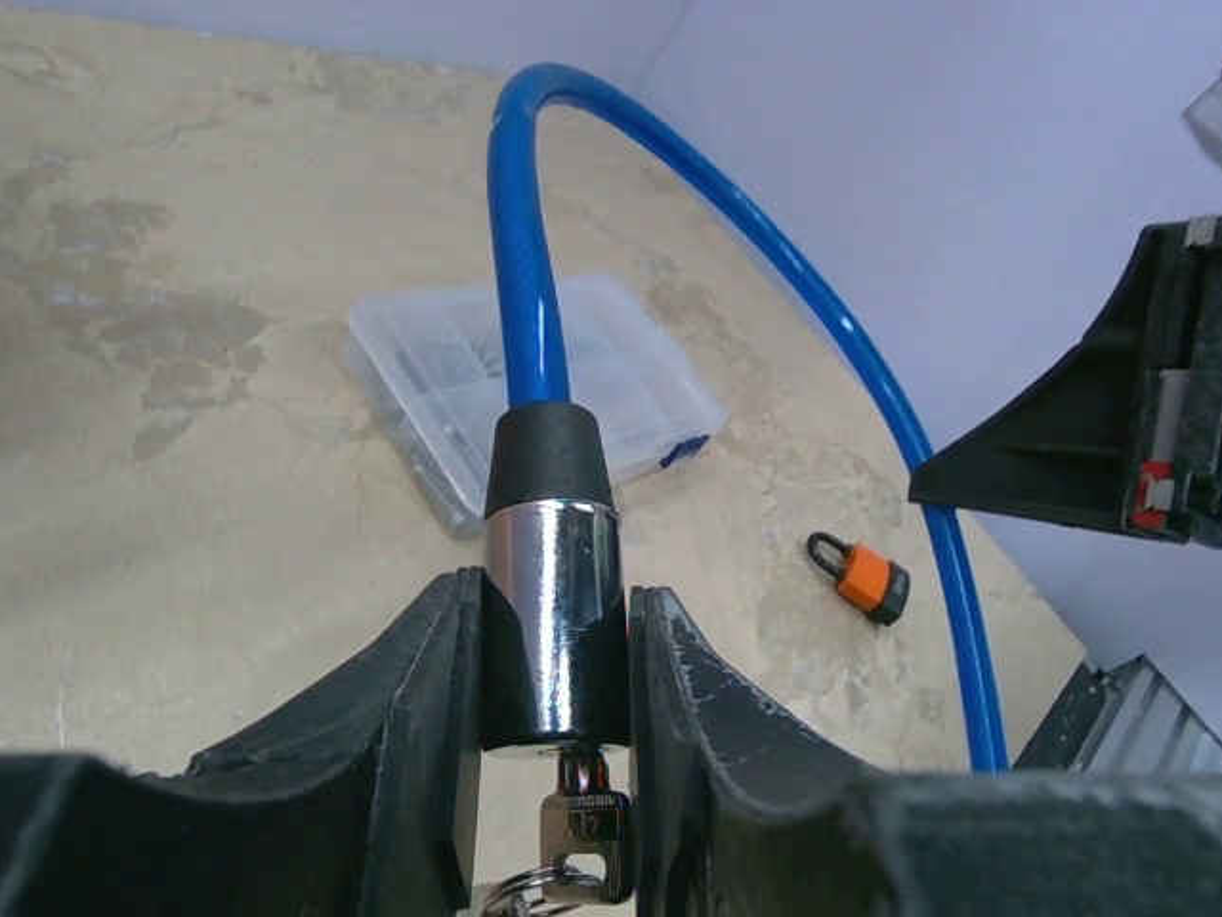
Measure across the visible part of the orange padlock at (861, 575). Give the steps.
Physical span ≈ 7.5 cm
Endpoints: (809, 536), (904, 607)
Span in the image = sqrt((904 - 809)^2 + (607 - 536)^2) = 119 px
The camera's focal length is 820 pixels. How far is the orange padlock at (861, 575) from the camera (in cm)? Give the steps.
Depth = focal length * physical span / span in the image = 820 * 7.5 / 119 = 51.7 cm
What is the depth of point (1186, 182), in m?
0.580
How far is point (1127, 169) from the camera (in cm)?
60.3
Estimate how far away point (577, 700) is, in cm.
12.3
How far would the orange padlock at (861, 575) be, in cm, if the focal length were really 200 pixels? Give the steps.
Depth = focal length * physical span / span in the image = 200 * 7.5 / 119 = 12.6 cm
